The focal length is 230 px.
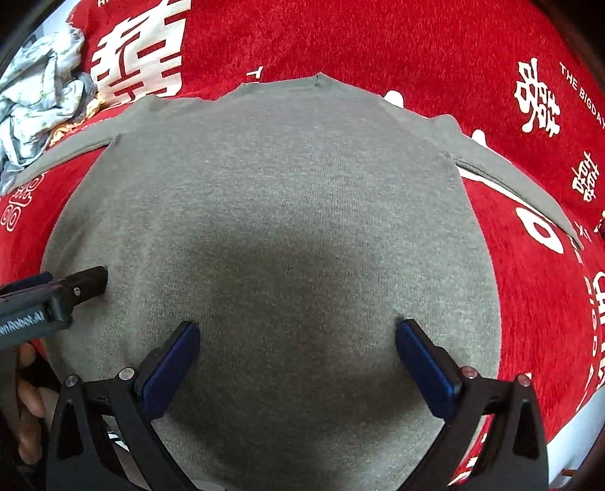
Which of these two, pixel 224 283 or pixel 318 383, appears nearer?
pixel 318 383

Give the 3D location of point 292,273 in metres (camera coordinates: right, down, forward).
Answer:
(-0.002, 0.008, 0.122)

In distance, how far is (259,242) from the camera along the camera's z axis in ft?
0.429

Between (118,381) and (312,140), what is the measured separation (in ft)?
0.681

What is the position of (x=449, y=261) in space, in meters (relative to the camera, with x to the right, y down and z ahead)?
(0.094, 0.002, 0.124)

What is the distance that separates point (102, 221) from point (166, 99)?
315 millimetres

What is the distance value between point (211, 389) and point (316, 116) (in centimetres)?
25.0

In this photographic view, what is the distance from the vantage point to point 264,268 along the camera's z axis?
0.123 metres

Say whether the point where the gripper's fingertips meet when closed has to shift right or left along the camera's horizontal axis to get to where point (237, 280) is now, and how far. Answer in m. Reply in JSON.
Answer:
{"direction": "left", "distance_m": 0.032}

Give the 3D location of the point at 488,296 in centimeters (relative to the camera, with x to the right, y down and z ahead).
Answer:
(12.1, 2.4, 10.9)

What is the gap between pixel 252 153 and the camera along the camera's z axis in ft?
0.564

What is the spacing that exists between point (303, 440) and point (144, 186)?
0.693 ft

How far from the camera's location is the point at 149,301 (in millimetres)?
110

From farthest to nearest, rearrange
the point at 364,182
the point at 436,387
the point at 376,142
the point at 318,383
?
the point at 376,142 → the point at 364,182 → the point at 318,383 → the point at 436,387

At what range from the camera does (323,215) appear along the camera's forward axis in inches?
5.48

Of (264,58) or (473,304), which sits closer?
(473,304)

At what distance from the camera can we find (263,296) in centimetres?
11.5

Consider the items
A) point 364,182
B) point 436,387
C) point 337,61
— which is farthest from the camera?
point 337,61

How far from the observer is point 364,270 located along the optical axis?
12.1cm

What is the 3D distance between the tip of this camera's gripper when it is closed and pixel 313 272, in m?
0.031

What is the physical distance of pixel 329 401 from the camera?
0.292 ft

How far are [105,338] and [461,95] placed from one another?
21.91 inches

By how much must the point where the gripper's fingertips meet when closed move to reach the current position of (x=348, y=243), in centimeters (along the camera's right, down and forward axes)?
(2.7, -4.5, 0.0)

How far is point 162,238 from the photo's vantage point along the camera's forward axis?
132 mm

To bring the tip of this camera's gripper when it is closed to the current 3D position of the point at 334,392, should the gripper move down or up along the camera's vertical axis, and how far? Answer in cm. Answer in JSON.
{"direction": "down", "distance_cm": 2.3}

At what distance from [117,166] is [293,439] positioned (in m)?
0.283
